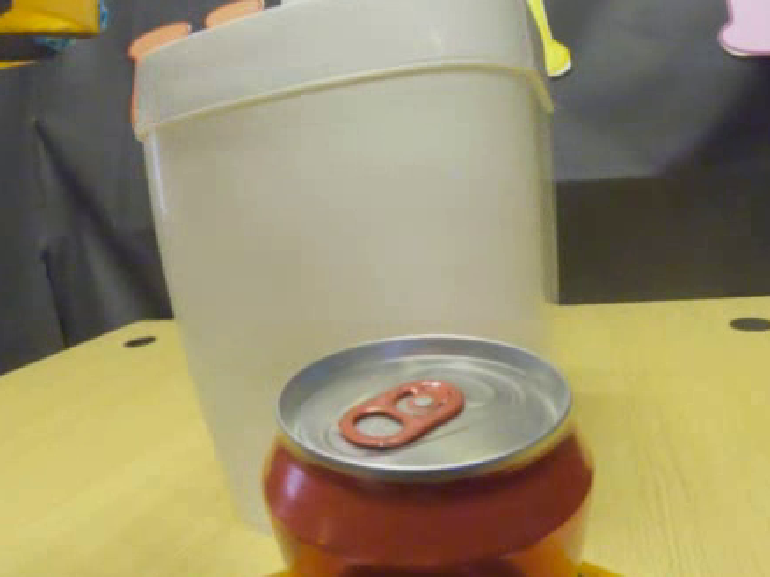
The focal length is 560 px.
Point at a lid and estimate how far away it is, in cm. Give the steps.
Position in the image: (414, 409)
Opposite edges: (278, 409), (570, 409)
Size in the image = 570 - 278 = 292 px
Actual size ~ 5.4 cm
Distance = focal length * actual size / size in the image = 560 * 5.4 / 292 = 10.4 cm
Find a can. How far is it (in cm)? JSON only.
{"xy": [429, 475], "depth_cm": 8.4}
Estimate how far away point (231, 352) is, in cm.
26.6
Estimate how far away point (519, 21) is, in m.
0.217
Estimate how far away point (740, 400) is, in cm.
42.4
